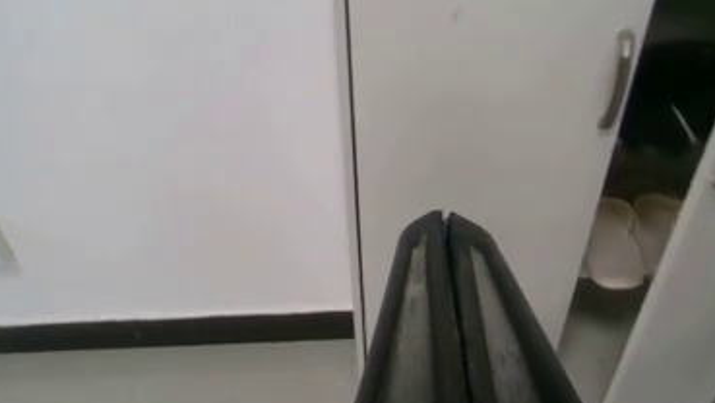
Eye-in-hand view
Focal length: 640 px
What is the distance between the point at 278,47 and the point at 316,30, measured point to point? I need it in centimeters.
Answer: That's roughly 6.2 centimeters.
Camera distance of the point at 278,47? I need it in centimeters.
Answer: 86.4 centimeters, roughly.
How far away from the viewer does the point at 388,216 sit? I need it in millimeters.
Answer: About 650 millimeters from the camera.
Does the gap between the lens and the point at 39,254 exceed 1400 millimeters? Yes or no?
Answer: no
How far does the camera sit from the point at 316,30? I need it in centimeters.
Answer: 83.6 centimeters or so.
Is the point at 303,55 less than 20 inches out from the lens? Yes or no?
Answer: no
